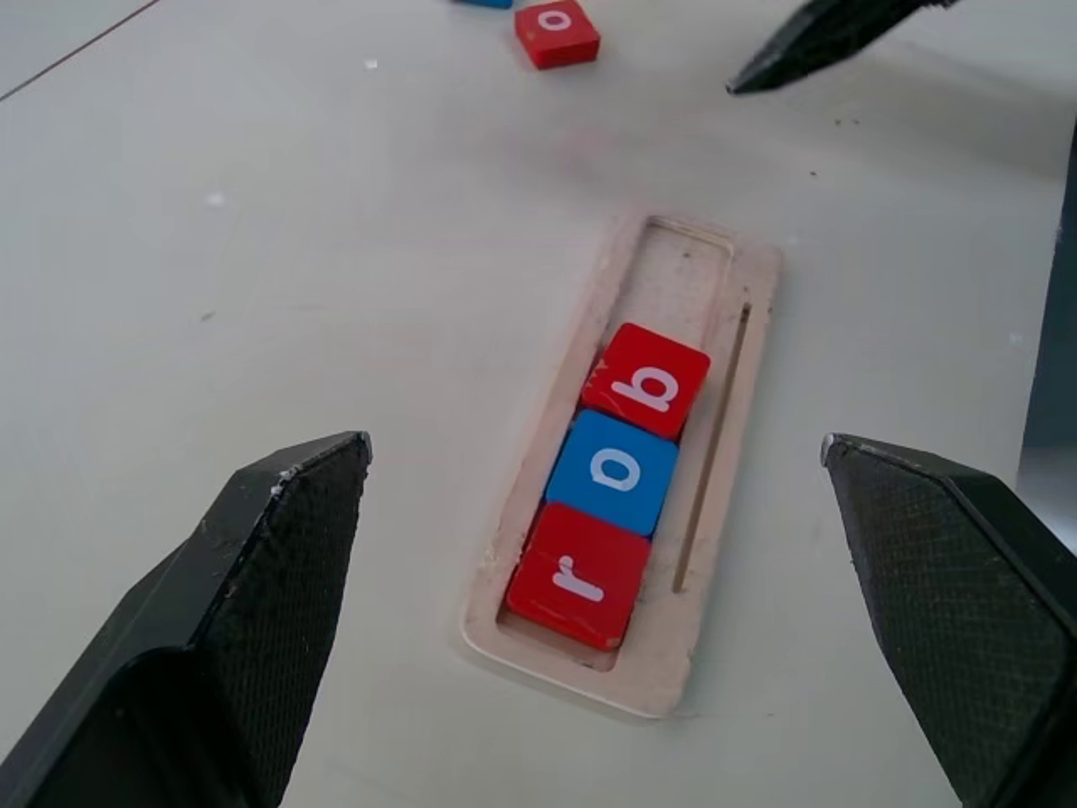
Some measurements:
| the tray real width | 59 mm. |
